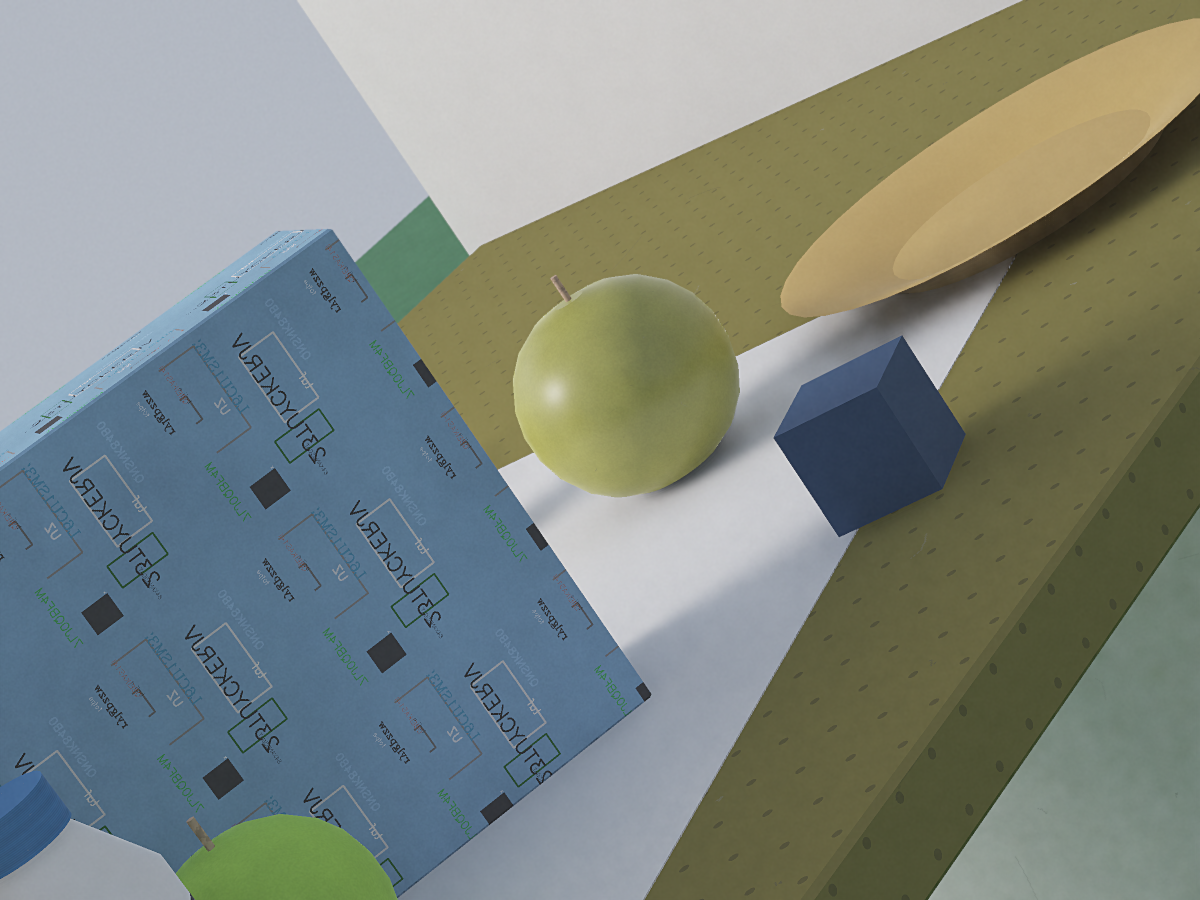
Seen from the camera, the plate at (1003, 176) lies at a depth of 127 cm.
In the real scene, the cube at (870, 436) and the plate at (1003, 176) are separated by 30 cm, point to point.
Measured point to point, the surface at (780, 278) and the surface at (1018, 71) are 16 cm apart.
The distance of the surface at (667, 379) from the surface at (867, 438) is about 15 cm.
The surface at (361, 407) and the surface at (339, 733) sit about 10 cm from each other.
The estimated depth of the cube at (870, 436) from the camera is 100 cm.
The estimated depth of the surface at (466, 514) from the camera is 97 cm.
